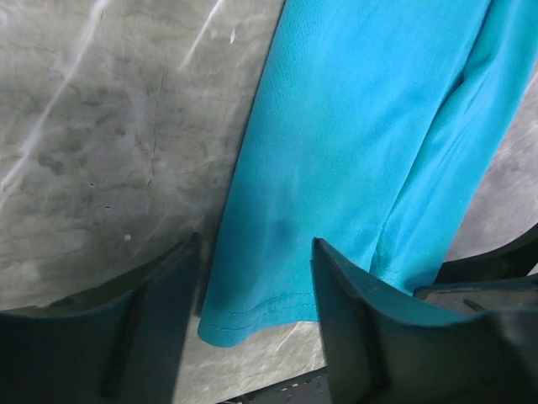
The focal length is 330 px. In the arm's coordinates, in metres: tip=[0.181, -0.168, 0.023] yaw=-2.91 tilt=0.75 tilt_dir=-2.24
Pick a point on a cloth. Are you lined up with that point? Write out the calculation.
Cloth: pixel (387, 98)
Going straight down, the gripper lands at: (244, 235)
Gap right in the picture ≈ 0.095 m
Gap up in the picture ≈ 0.055 m
Picture right, in the arm's axes = (cos(yaw), sin(yaw)) = (cos(-2.91), sin(-2.91)) = (-0.973, -0.230)
Picture up, in the arm's axes = (-sin(yaw), cos(yaw)) = (0.230, -0.973)
Move = gap right · picture right + gap up · picture up = 0.095 · (-0.973, -0.230) + 0.055 · (0.230, -0.973) = (-0.080, -0.075) m
Target = tip + move = (0.181, -0.168) + (-0.080, -0.075) = (0.101, -0.243) m
Distance to move = √((-0.080)² + (-0.075)²) = 0.110 m
Lined up (within 0.02 m)? 0.110 ≥ 0.02, so no
